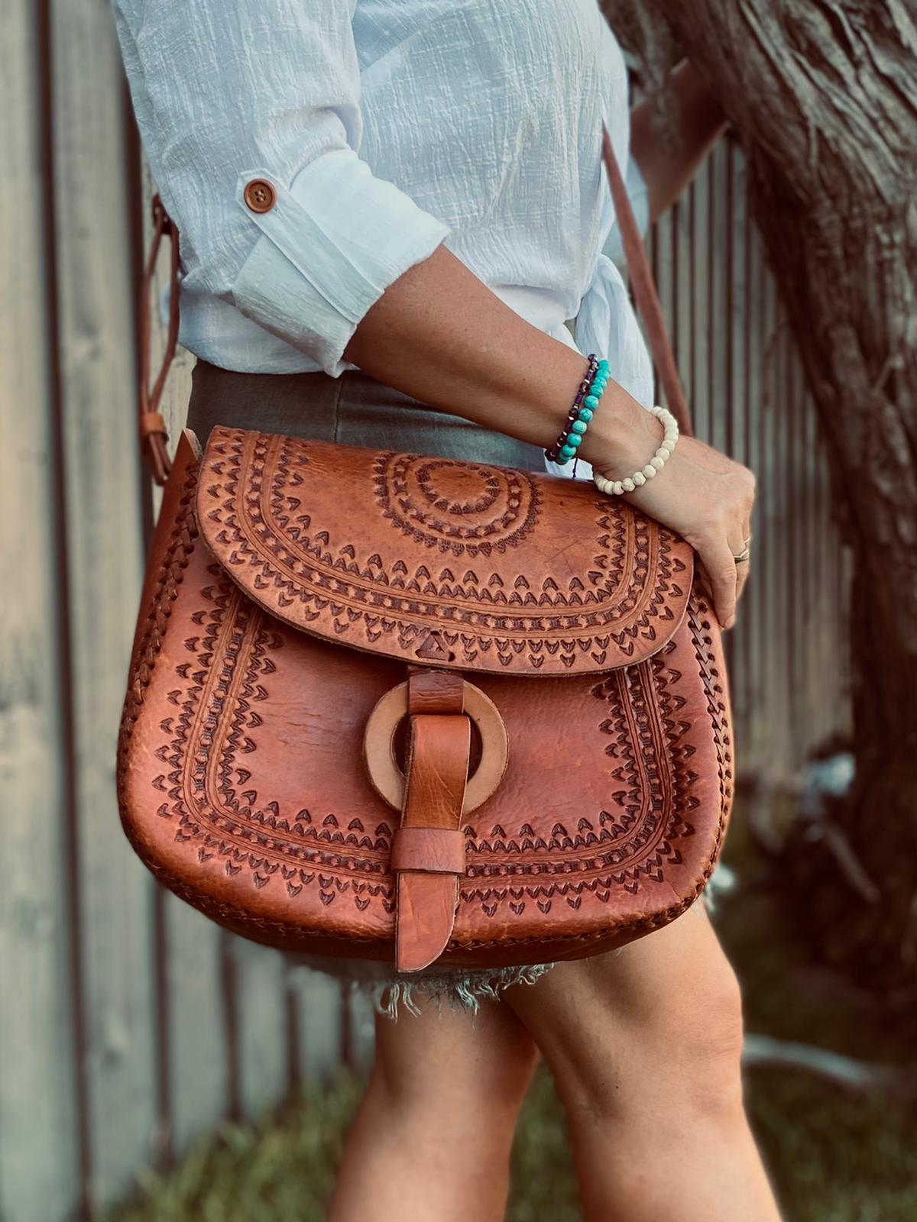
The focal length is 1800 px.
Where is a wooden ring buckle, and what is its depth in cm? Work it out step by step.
Position in the image: (389, 761)
Edges: (364, 745), (507, 748)
Apparent size = sqrt((507 - 364)^2 + (748 - 745)^2) = 143 px
True size ≈ 7.3 cm
Depth = focal length * true size / apparent size = 1800 * 7.3 / 143 = 91.9 cm
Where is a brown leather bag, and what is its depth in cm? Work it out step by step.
Position in the image: (423, 702)
Edges: (142, 610), (729, 800)
Apparent size = sqrt((729 - 142)^2 + (800 - 610)^2) = 617 px
True size ≈ 31.5 cm
Depth = focal length * true size / apparent size = 1800 * 31.5 / 617 = 91.9 cm
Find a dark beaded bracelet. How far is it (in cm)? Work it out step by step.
Position in the image: (580, 412)
Edges: (558, 463), (603, 360)
Apparent size = sqrt((603 - 558)^2 + (463 - 360)^2) = 112 px
True size ≈ 5.8 cm
Depth = focal length * true size / apparent size = 1800 * 5.8 / 112 = 93.2 cm
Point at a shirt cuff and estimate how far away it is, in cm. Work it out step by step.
Position in the image: (328, 252)
Edges: (269, 330), (379, 179)
Apparent size = sqrt((379 - 269)^2 + (330 - 179)^2) = 187 px
True size ≈ 9.2 cm
Depth = focal length * true size / apparent size = 1800 * 9.2 / 187 = 88.6 cm
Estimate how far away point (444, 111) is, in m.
0.94
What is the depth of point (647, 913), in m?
0.91
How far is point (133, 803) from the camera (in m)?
0.89
